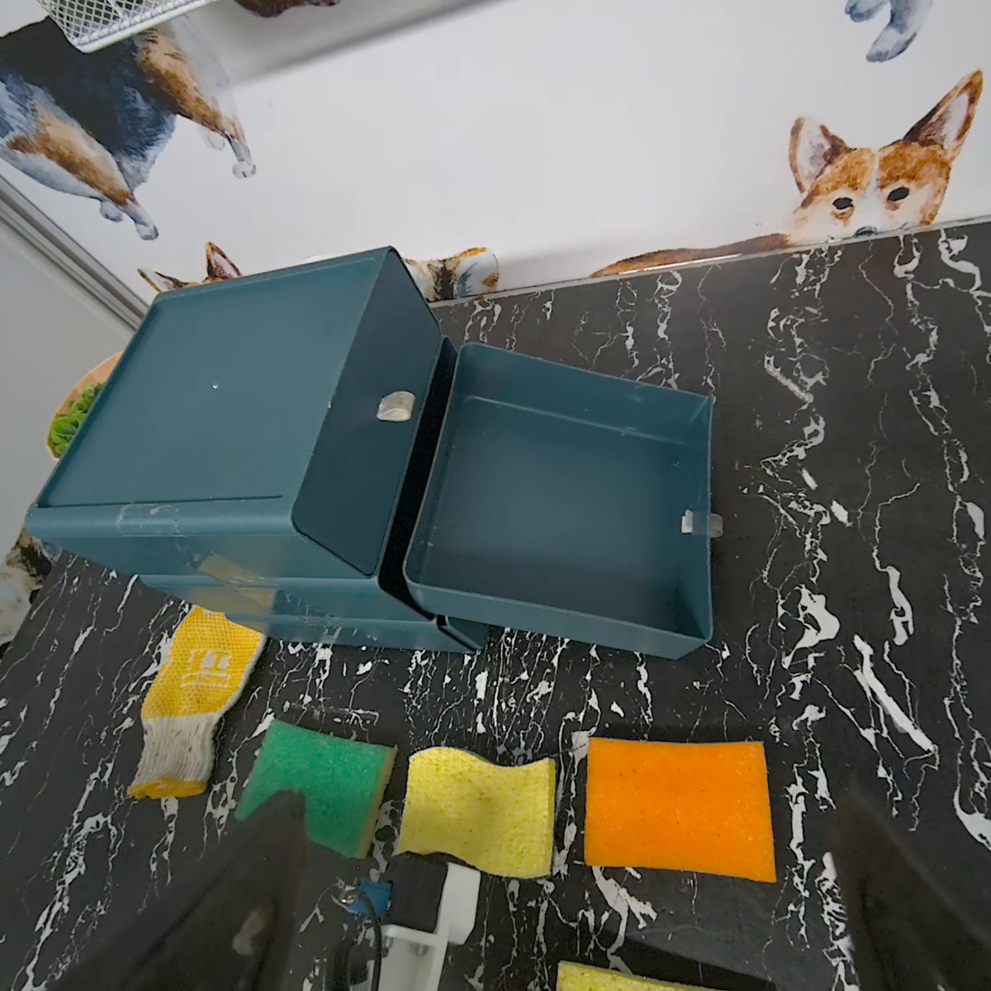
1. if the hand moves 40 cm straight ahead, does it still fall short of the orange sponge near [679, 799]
no
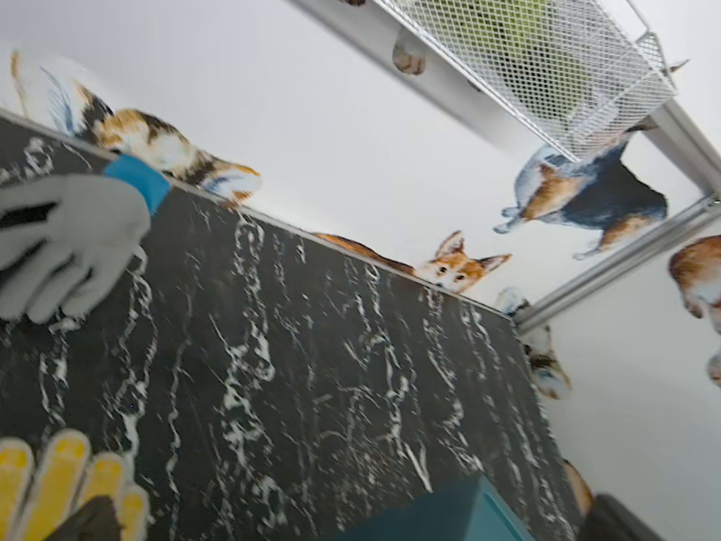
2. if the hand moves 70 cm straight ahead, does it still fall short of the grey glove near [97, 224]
no
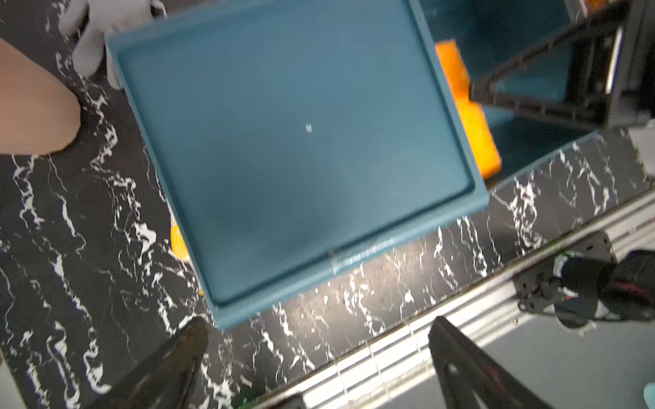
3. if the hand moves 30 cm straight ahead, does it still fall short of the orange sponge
no
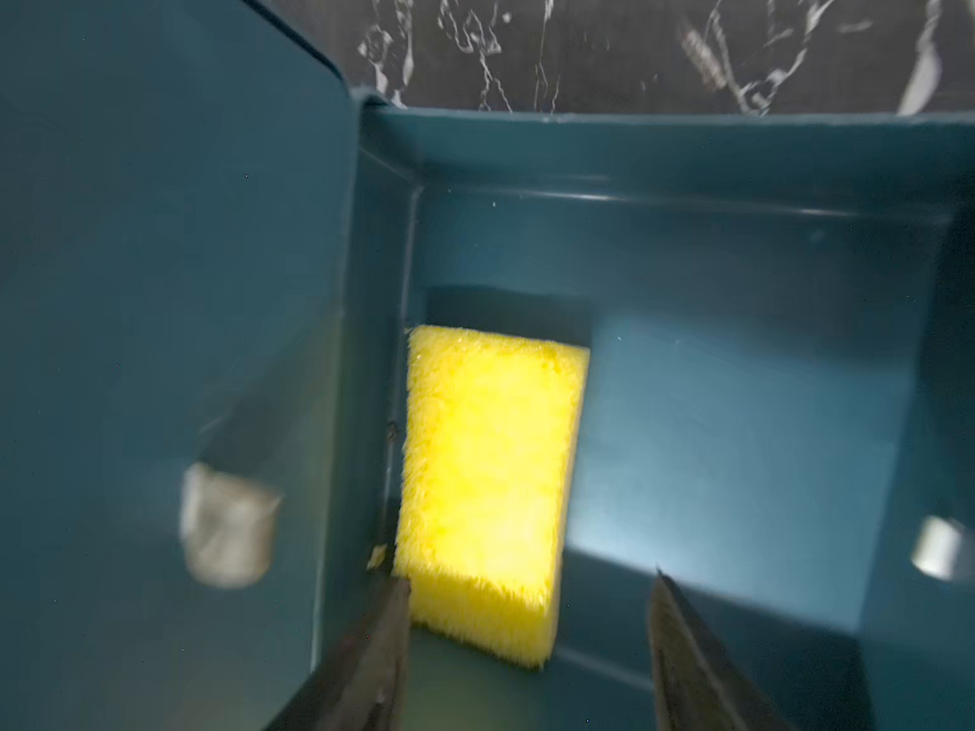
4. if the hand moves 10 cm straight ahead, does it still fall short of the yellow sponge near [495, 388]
no
